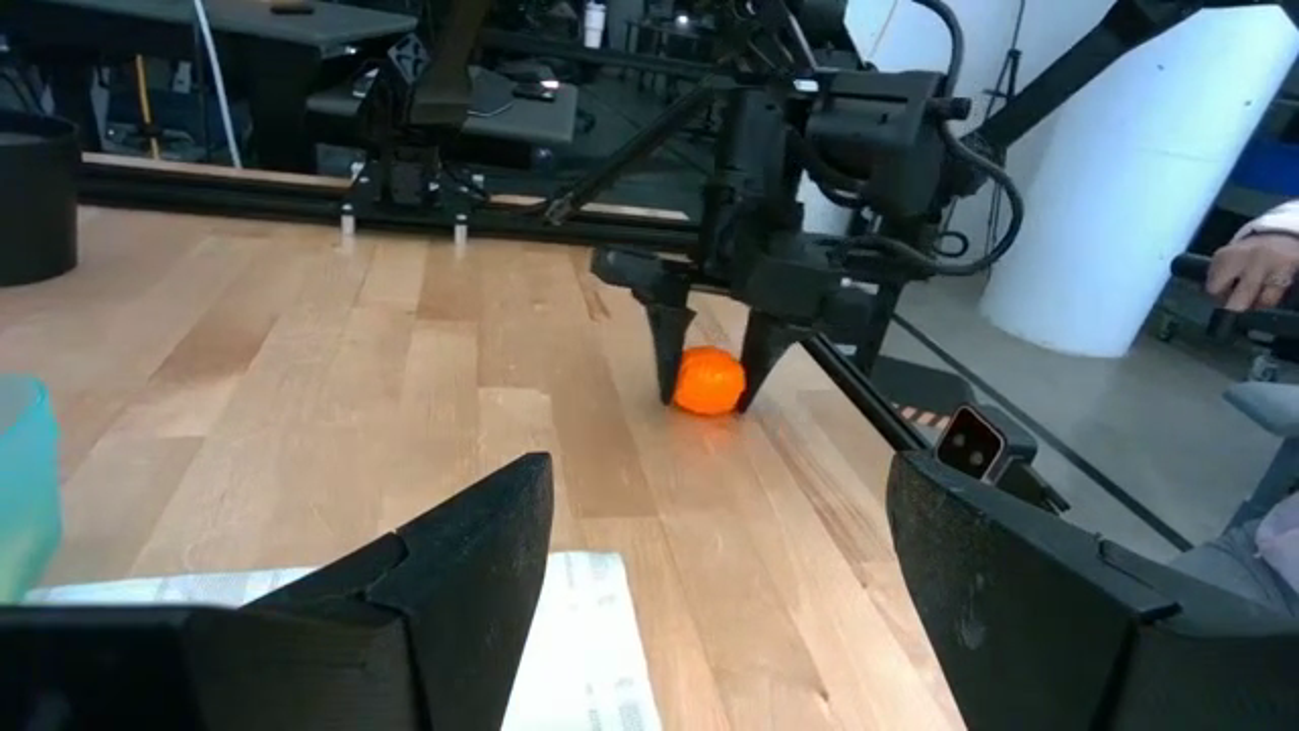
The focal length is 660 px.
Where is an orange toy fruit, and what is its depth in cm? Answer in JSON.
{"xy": [711, 376], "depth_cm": 44.0}
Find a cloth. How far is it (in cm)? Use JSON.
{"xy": [583, 673], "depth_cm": 25.4}
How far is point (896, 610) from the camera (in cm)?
32.1
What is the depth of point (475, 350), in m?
0.485
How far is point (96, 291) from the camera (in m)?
0.464
